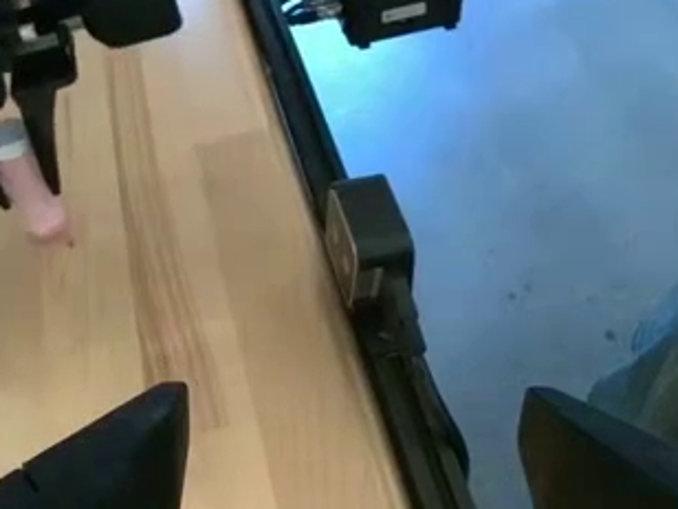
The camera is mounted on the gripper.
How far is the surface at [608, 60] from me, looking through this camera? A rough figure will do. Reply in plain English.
Estimated at 167cm.
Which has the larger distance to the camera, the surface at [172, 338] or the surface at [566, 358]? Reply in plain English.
Farther: the surface at [566, 358]
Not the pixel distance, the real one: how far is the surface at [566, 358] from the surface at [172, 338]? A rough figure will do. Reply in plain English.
Somewhere around 100cm.
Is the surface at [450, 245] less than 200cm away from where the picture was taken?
yes
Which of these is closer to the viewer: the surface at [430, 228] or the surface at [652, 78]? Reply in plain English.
The nearer one is the surface at [430, 228].
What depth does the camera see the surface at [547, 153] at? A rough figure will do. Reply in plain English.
Roughly 150cm.
